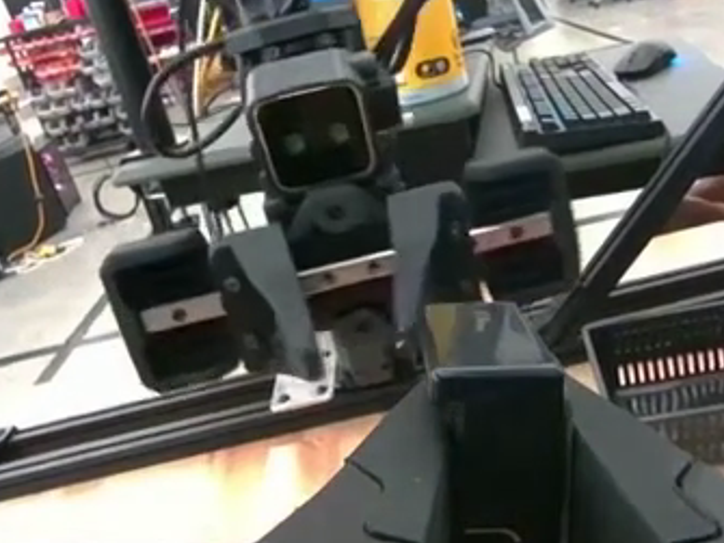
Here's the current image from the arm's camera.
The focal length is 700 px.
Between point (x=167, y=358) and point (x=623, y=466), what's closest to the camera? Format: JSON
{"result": "point (x=623, y=466)"}
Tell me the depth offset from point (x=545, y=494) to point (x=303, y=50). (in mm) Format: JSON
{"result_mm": 213}
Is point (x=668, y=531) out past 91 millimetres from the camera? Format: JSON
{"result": false}
